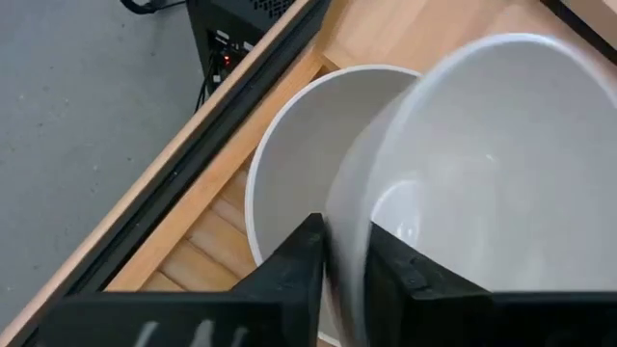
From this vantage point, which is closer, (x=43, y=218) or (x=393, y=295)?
(x=393, y=295)

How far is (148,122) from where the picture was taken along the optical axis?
1.02 metres

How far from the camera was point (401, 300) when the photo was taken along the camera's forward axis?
0.06 metres

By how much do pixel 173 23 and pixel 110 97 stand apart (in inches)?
13.32

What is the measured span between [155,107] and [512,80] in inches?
43.46

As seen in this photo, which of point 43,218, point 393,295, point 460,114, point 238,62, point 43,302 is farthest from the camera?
point 43,218

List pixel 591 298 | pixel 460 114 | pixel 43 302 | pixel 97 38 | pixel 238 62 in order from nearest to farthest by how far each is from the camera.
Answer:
pixel 591 298, pixel 460 114, pixel 43 302, pixel 238 62, pixel 97 38

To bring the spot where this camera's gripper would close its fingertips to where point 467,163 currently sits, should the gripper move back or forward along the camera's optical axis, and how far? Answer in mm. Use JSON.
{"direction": "forward", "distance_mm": 33}

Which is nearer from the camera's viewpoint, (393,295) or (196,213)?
(393,295)

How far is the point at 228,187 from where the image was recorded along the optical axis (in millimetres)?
223

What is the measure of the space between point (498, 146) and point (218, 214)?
17.7 centimetres

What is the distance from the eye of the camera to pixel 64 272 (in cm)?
19.5

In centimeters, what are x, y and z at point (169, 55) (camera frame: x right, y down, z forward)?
(-48.9, -41.7, 106.8)

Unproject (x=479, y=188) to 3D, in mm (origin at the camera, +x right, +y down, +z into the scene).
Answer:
(79, 6, 145)

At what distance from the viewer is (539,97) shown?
0.403 ft

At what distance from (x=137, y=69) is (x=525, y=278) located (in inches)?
46.97

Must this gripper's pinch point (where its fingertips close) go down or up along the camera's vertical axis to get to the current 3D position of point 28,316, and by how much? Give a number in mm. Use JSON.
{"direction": "down", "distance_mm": 64}

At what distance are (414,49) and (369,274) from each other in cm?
26.9

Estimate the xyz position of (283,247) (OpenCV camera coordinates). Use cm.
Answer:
(-0.7, 1.8, 7.8)

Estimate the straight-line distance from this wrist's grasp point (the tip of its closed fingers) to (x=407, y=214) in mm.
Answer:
48

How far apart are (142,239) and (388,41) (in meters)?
0.26

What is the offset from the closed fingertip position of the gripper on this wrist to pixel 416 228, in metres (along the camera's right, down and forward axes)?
(0.039, 0.005, 0.035)

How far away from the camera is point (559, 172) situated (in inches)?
5.42

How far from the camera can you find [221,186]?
0.21 m

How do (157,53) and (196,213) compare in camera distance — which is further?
(157,53)

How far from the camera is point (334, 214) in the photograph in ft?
0.32

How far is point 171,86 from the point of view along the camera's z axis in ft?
3.45
